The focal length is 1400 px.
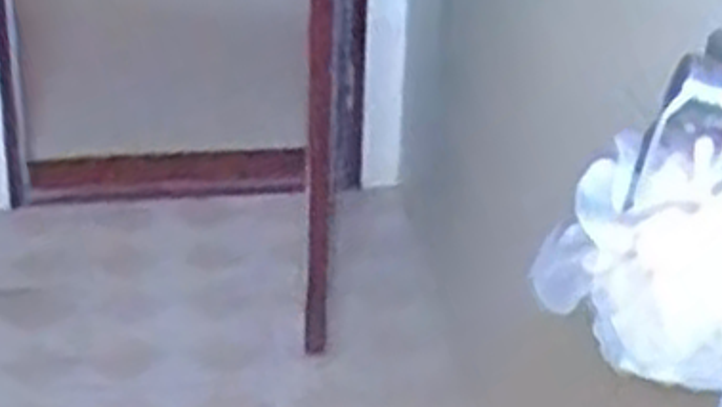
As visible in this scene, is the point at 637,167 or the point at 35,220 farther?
the point at 35,220

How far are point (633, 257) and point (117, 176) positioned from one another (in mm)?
1740

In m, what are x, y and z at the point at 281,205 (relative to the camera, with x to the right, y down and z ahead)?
(-0.143, 0.003, 2.537)

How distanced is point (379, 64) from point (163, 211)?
0.594 m

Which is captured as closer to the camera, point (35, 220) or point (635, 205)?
point (635, 205)

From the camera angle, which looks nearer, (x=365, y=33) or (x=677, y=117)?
(x=677, y=117)

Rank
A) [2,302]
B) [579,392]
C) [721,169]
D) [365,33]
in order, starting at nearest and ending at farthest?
[721,169]
[579,392]
[2,302]
[365,33]

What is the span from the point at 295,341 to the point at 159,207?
405 mm

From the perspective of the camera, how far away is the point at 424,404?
215.3cm

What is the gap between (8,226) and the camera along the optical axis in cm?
251.1

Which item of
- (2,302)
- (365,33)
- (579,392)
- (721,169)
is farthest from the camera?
(365,33)

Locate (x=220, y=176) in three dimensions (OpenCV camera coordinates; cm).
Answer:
(-25.9, -5.0, 260.4)

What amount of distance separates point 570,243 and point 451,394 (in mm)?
1172

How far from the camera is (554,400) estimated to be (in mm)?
2073

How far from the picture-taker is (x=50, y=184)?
8.804 ft

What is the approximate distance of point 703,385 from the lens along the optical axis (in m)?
1.013

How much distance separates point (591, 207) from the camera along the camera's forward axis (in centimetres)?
99.3

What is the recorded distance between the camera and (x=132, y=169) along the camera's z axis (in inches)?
103.85

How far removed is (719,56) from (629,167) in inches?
3.93

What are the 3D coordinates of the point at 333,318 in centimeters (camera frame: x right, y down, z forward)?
(-4.7, 19.5, 239.6)

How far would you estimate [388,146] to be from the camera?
286.0 cm

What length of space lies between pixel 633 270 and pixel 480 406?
116.4 cm

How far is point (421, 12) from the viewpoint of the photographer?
2874mm
